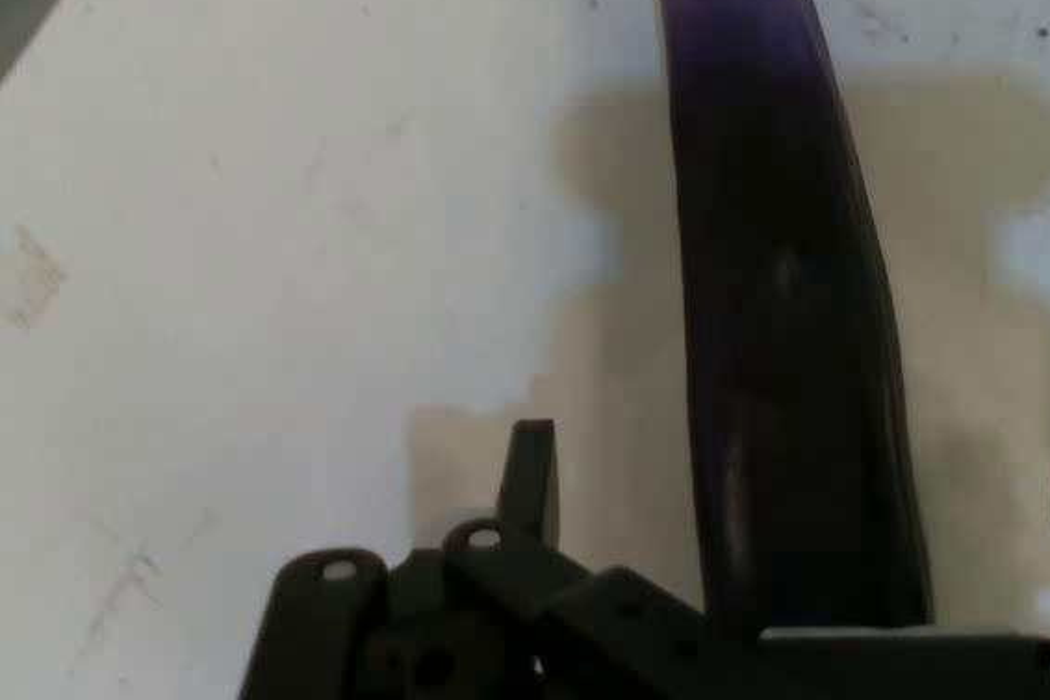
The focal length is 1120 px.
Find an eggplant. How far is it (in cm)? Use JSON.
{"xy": [809, 533], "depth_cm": 18.4}
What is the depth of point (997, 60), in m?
0.21
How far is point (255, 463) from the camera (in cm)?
25.4
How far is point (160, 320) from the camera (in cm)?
26.2
